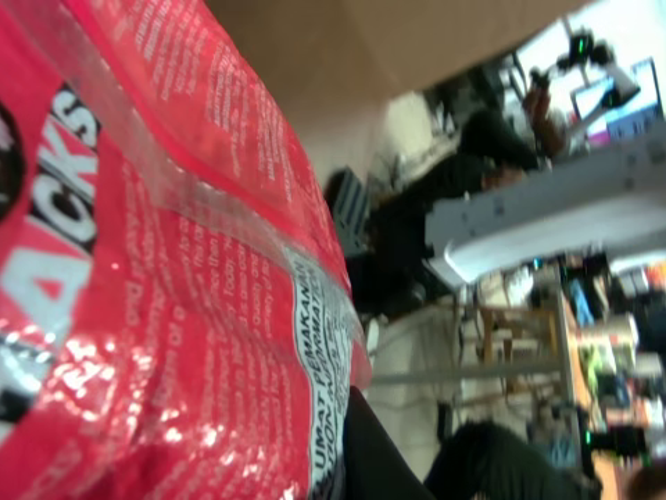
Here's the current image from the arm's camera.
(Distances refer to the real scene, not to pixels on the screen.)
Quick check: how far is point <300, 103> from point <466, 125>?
Around 66.3 inches, point to point.
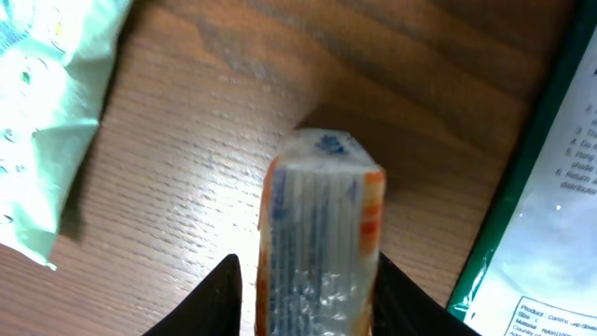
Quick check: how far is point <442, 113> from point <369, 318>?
Around 2.9 inches, point to point.
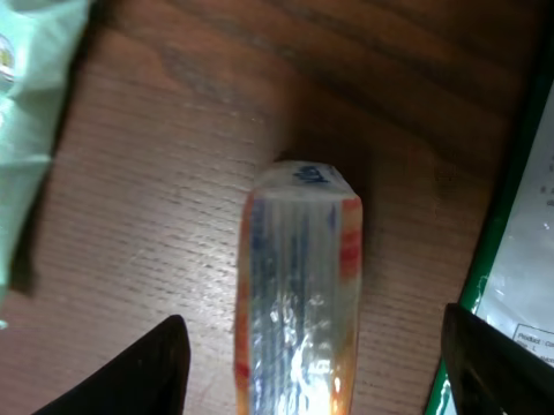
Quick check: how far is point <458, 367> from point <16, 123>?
Around 5.4 inches, point to point.
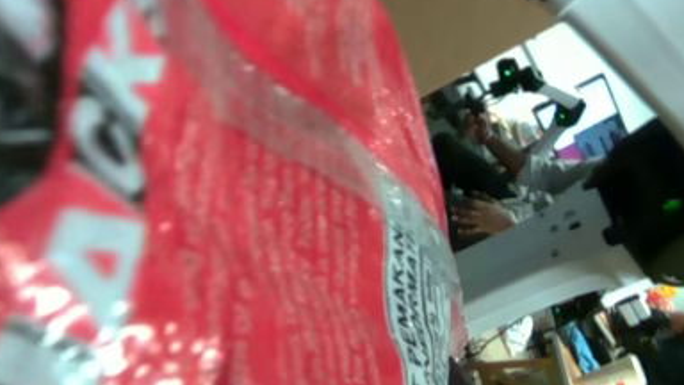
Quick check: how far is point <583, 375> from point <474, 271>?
Around 54.5 inches, point to point.
